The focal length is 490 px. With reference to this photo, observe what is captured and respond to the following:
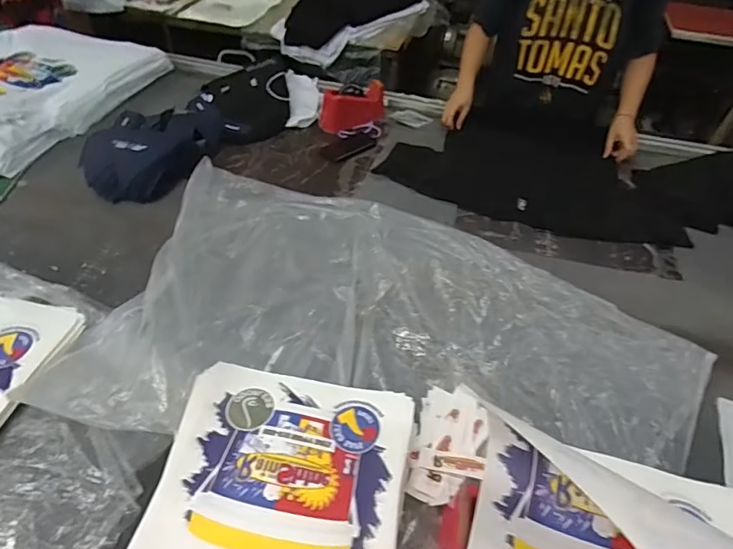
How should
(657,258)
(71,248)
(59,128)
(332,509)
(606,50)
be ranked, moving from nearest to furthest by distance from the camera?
(332,509) < (71,248) < (657,258) < (59,128) < (606,50)

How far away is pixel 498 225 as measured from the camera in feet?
4.033

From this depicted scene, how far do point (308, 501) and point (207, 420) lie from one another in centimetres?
20.2

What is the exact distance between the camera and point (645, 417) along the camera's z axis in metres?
0.836

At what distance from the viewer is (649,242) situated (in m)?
1.249

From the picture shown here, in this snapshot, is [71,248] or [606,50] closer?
[71,248]

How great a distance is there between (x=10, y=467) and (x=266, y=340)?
0.418 meters

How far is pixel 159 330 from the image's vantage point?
87.3 cm

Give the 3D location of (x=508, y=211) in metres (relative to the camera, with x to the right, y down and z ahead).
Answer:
(0.361, -0.161, 1.256)

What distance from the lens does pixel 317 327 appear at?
924 mm

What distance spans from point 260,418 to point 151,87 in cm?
123.3

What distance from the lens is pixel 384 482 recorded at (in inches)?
27.72

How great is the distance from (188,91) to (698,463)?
162.0 centimetres

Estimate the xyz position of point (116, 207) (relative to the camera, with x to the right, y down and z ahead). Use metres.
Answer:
(-0.580, -0.155, 1.145)

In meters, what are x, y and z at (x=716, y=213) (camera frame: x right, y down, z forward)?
(0.935, -0.163, 1.320)

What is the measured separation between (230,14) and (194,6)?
0.169 metres

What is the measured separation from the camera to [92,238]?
1106 millimetres

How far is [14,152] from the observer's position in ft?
3.980

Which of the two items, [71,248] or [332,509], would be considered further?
[71,248]

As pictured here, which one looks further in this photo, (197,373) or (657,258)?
(657,258)

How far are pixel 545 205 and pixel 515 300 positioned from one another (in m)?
0.383

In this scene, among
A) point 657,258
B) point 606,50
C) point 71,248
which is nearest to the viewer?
point 71,248

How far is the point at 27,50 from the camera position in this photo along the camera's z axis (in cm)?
150.5
